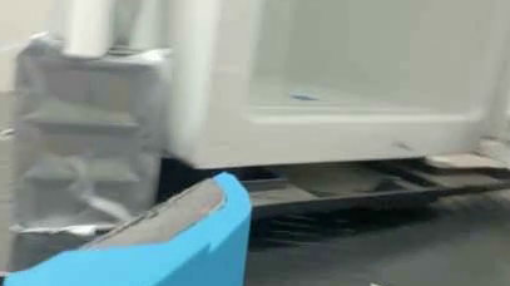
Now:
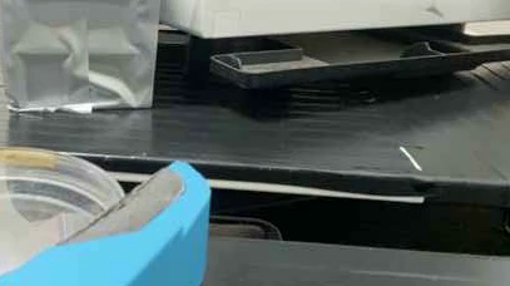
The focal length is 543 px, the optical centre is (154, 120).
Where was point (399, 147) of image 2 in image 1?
[374, 284]
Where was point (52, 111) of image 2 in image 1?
[55, 232]
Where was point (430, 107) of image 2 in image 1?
[402, 241]
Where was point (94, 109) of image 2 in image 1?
[96, 231]
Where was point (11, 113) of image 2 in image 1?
[16, 233]
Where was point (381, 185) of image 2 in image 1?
out of view
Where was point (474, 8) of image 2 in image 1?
[439, 144]
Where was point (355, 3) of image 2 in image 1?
[333, 139]
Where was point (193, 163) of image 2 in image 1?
out of view
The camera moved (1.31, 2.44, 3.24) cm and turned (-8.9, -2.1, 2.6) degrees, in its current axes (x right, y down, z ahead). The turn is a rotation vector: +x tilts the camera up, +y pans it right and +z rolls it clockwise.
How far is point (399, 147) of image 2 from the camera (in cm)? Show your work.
In image 1: (374, 284)
Lens distortion: small
With the camera's turn undone = (374, 284) rotated by (8.9, 2.1, -2.6) degrees = (395, 187)
Parallax in y = 187 - 147 = 40 px
Pixels from centre = 187 - 120 = 67 px
Depth = (focal length * move down - pixels from centre * move ahead) / parallax = (543 * 2.44 - 67 * 3.24) / 40 = (1324.92 - 217.08) / 40 = 1107.84 / 40 = 27.7 cm
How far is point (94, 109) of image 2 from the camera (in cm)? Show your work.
In image 1: (96, 231)
Lens distortion: small
With the camera's turn undone = (96, 231) rotated by (8.9, 2.1, -2.6) degrees = (120, 147)
Parallax in y = 147 - 109 = 38 px
Pixels from centre = 147 - 120 = 27 px
Depth = (focal length * move down - pixels from centre * move ahead) / parallax = (543 * 2.44 - 27 * 3.24) / 38 = (1324.92 - 87.48) / 38 = 1237.44 / 38 = 32.6 cm
